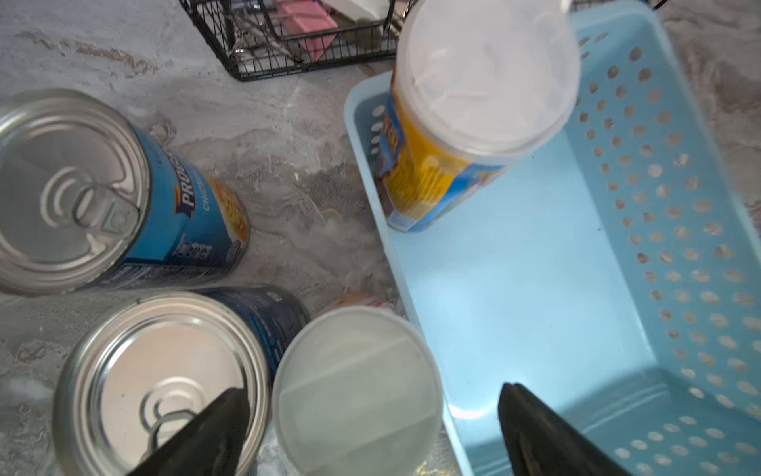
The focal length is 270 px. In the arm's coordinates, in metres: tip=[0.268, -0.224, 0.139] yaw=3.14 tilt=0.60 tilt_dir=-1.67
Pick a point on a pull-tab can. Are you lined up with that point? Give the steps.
Pull-tab can: pixel (115, 215)
Where the gripper would land if lowered vertically: (373, 393)
Gap right in the picture ≈ -0.111 m
Gap up in the picture ≈ 0.065 m
Picture right, in the arm's axes = (cos(yaw), sin(yaw)) = (cos(3.14), sin(3.14)) = (-1.000, 0.002)
Picture up, in the arm's axes = (-sin(yaw), cos(yaw)) = (-0.002, -1.000)
Move = gap right × picture right + gap up × picture up = -0.111 × (-1.000, 0.002) + 0.065 × (-0.002, -1.000) = (0.111, -0.065) m
Goal = tip + move = (0.268, -0.224) + (0.111, -0.065) = (0.379, -0.289) m
Distance to move = √(0.111² + (-0.065)²) = 0.129 m
Lined up (within 0.02 m)? 0.129 ≥ 0.02, so no
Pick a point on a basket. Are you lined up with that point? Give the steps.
Basket: pixel (580, 286)
Where the gripper would land if lowered vertically: (373, 393)
Gap right in the picture ≈ 0.188 m
Gap up in the picture ≈ 0.031 m
Picture right, in the arm's axes = (cos(yaw), sin(yaw)) = (cos(3.14), sin(3.14)) = (-1.000, 0.002)
Picture up, in the arm's axes = (-sin(yaw), cos(yaw)) = (-0.002, -1.000)
Move = gap right × picture right + gap up × picture up = 0.188 × (-1.000, 0.002) + 0.031 × (-0.002, -1.000) = (-0.188, -0.031) m
Goal = tip + move = (0.268, -0.224) + (-0.188, -0.031) = (0.080, -0.255) m
Distance to move = √((-0.188)² + (-0.031)²) = 0.191 m
Lined up (within 0.02 m)? 0.191 ≥ 0.02, so no
